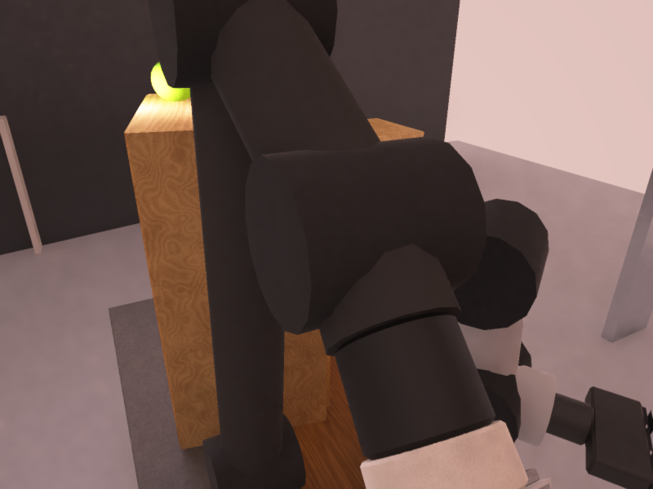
- I want to know how far the surface at column 513, row 328 is from the camera. Roughly is fine. Say it as you would aloud.
- Forty-five centimetres
- i need the depth for the surface at column 90, row 339
Roughly is fine. Say it as you would aloud.
- Two hundred forty centimetres
- Not the pixel distance, the real one: how far is the surface at column 513, row 328 from the surface at column 158, row 370? Roughly is fine. Say it as you would aloud.
- Seventy-nine centimetres
- Does the surface at column 158, row 370 fall at a range of less than 200 centimetres from the camera?
- Yes
- Out of the surface at column 178, row 365 and the surface at column 457, row 226, which one is the farther away?
- The surface at column 178, row 365
- Using depth, how far is the surface at column 203, row 476 from the surface at column 464, row 484? Roughly is fine. Say it as you would aloud.
- Sixty-eight centimetres
